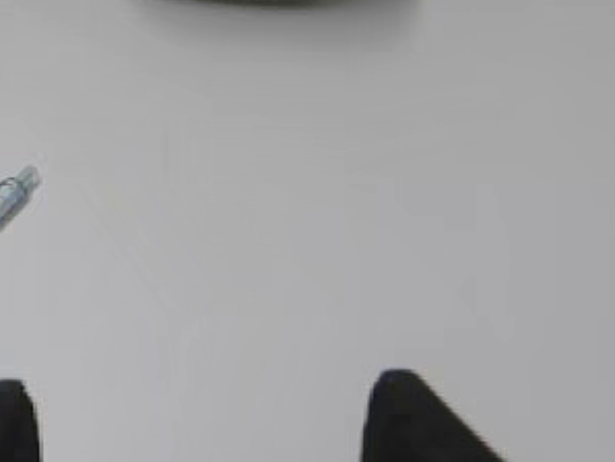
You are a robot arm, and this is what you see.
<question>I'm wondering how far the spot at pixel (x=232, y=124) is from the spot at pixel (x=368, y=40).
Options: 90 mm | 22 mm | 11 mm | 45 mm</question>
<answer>90 mm</answer>
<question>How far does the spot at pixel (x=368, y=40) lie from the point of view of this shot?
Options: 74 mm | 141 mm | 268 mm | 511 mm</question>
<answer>511 mm</answer>
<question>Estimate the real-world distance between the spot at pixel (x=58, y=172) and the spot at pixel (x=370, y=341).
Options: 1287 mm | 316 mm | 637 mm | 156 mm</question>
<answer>156 mm</answer>
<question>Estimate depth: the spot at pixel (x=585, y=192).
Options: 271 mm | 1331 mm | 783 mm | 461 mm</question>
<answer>461 mm</answer>
